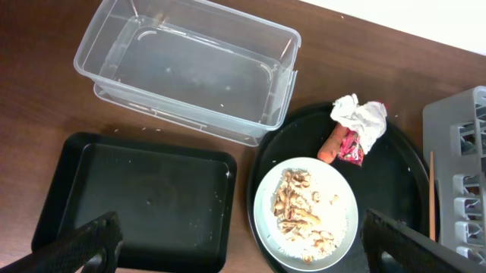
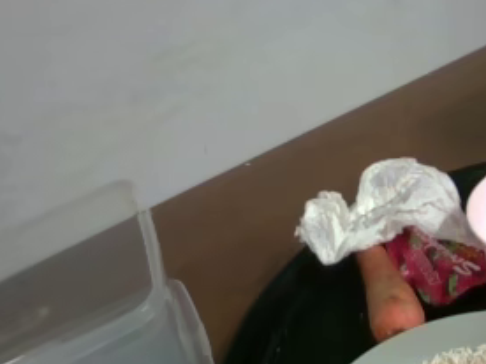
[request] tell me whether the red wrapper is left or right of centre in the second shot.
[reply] Right
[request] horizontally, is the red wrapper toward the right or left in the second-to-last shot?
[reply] Right
